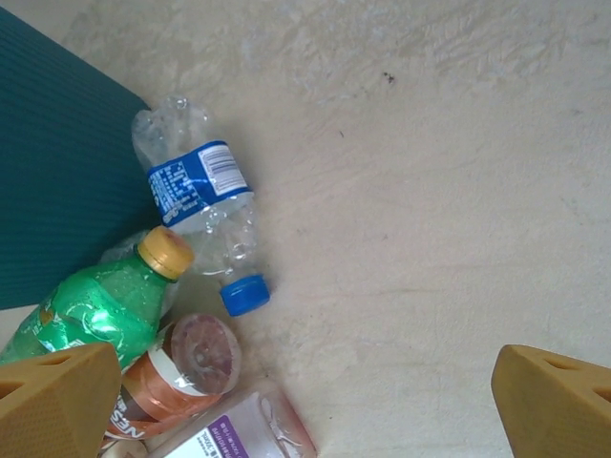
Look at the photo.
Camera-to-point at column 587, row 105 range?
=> approx. 8.1 in
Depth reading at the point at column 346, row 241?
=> approx. 9.9 in
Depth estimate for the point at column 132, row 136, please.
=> approx. 10.2 in
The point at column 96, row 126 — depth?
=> approx. 9.8 in
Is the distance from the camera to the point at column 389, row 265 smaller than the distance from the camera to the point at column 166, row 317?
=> yes
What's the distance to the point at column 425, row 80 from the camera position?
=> approx. 9.5 in
